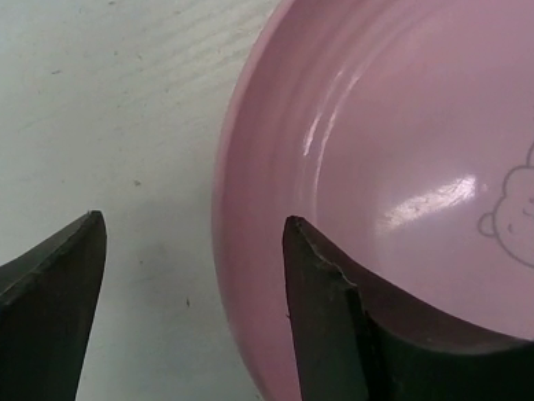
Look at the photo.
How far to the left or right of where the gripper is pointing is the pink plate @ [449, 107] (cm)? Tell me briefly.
Just about 7.5 centimeters right.

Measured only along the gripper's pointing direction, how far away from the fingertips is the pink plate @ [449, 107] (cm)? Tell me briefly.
Close to 3.2 centimeters.

